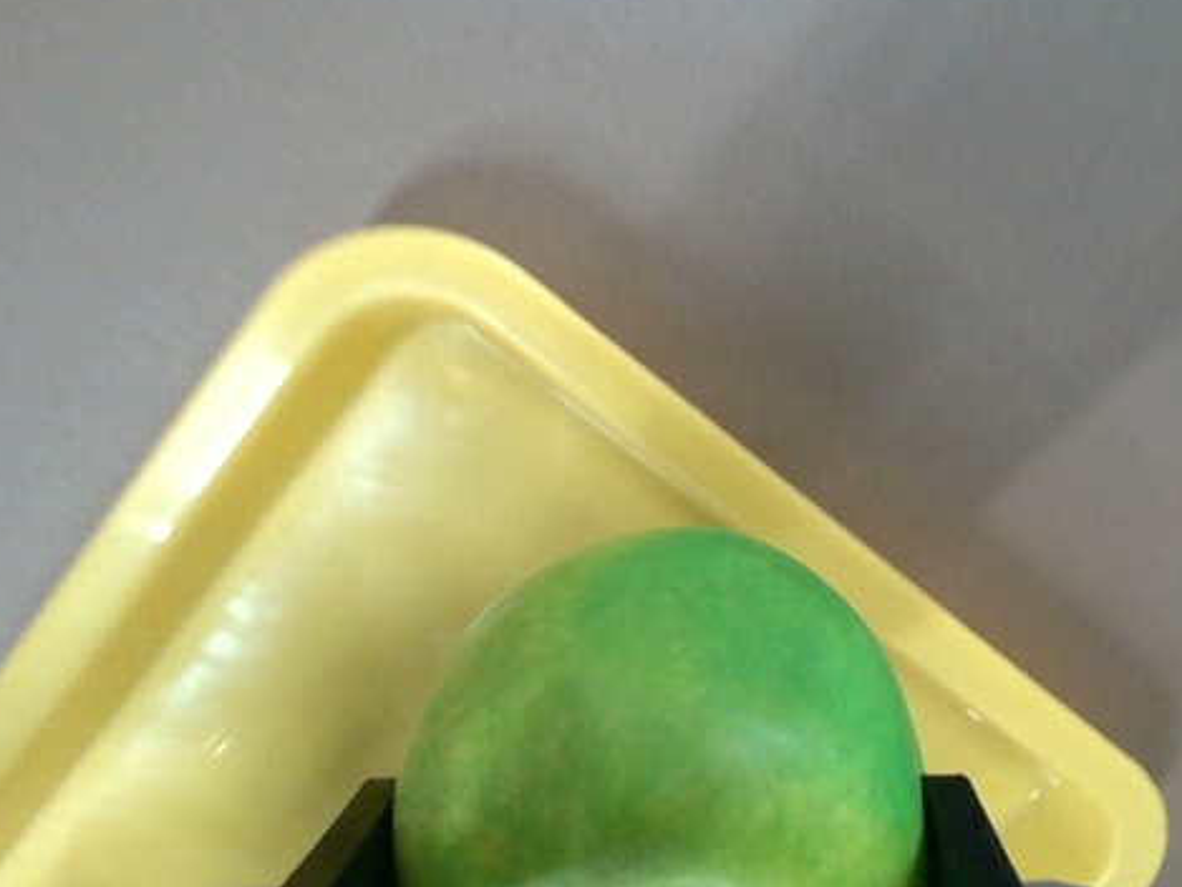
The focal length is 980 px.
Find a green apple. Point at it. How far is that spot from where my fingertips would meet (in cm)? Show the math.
Where the fingertips would meet: pixel (667, 805), depth ≈ 16.4 cm
Green apple: pixel (656, 792), depth ≈ 12.2 cm
Forward = object depth - fingertip depth = 12.2 - 16.4 = -4.2 cm
Right of the fingertips ≈ 0.1 cm
Down from the fingertips ≈ -1.7 cm
Total distance = √(forward² + right² + down²) = √((-4.2)² + 0.1² + (-1.7)²) = 4.5 cm
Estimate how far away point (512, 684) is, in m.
0.133
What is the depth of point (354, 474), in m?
0.234
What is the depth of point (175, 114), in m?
0.211
